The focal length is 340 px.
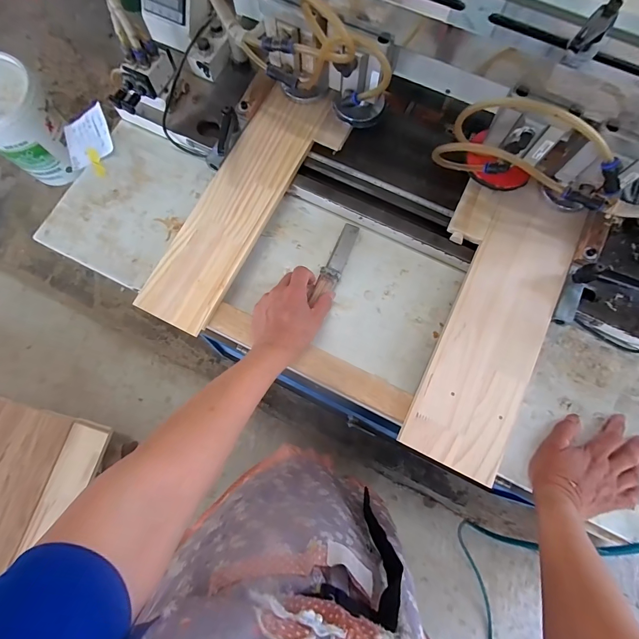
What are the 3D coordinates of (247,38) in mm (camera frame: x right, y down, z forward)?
(-98, -382, 470)

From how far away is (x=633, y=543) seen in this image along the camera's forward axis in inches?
17.14

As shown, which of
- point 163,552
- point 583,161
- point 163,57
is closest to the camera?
point 163,552

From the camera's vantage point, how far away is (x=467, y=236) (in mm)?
491

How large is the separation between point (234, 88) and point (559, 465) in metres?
0.740

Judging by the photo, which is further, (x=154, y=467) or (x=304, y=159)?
(x=304, y=159)

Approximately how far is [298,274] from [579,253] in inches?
15.07

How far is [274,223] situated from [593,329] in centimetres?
49.2

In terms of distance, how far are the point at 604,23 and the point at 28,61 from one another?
246.7cm

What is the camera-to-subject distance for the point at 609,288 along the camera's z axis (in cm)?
47.7

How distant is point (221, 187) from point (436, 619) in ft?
4.650

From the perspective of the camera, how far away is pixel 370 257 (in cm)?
52.1

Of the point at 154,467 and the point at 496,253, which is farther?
the point at 496,253

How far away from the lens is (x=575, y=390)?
0.476 m

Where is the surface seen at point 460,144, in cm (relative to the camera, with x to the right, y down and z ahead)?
(17.2, -21.3, 42.1)

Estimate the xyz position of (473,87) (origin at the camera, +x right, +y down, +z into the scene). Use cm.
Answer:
(22.7, -34.1, 50.7)

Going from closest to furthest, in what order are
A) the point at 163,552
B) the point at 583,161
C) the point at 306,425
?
the point at 163,552
the point at 583,161
the point at 306,425

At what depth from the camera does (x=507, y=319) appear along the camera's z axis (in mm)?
459

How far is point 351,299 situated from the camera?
1.642 feet

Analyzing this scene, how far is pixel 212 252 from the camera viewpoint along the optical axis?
1.569ft

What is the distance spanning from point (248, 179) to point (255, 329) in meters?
0.231

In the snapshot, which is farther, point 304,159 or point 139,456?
point 304,159

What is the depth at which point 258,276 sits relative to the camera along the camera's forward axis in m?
0.508
